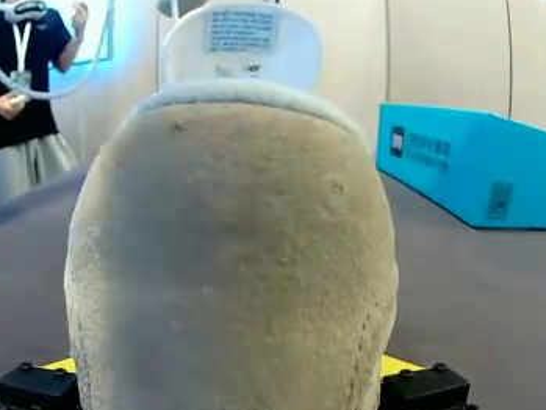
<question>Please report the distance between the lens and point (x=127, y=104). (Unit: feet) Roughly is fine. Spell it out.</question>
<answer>Six feet</answer>
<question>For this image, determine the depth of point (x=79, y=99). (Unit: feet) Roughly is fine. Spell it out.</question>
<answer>Six feet</answer>
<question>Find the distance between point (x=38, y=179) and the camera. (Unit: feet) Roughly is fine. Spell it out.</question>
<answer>Four feet</answer>
